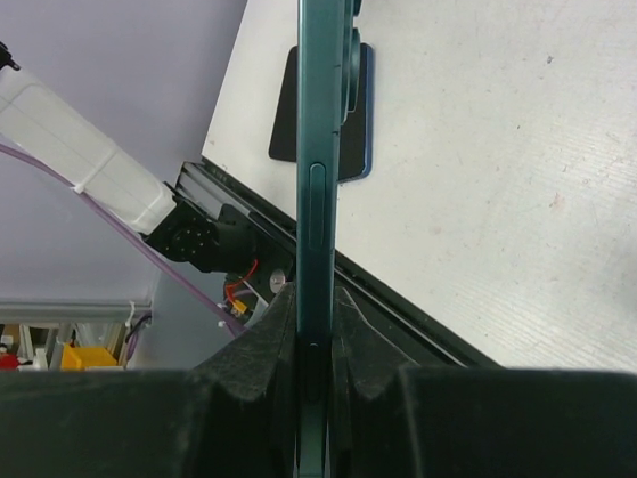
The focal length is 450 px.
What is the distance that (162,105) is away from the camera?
2.427 ft

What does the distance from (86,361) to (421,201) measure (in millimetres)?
803

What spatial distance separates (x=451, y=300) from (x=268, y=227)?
0.921ft

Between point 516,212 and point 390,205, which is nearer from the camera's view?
point 516,212

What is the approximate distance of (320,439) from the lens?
109 millimetres

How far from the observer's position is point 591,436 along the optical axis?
0.101ft

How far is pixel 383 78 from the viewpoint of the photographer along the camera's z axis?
0.456m

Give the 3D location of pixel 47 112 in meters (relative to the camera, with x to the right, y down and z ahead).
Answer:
(-0.240, -0.112, 0.395)

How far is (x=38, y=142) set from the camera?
15.62 inches

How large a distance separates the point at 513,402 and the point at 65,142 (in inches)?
18.17

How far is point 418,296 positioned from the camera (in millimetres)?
394

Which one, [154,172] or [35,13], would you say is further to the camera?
[154,172]

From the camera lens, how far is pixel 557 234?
311 mm

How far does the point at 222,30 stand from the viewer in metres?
0.745

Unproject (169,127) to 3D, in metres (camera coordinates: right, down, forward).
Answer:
(-0.253, -0.190, 0.761)

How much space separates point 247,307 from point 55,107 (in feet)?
1.021

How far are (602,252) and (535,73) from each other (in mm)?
144

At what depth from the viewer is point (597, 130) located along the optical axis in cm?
29.8

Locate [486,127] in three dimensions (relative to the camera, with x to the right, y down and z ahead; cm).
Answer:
(13.6, -9.1, 36.2)

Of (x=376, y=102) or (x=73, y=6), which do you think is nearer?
(x=376, y=102)

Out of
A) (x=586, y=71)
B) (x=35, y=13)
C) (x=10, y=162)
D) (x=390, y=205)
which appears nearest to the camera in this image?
(x=586, y=71)

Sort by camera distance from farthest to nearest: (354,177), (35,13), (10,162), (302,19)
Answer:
1. (10,162)
2. (35,13)
3. (354,177)
4. (302,19)

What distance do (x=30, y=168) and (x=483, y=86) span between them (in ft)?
2.081
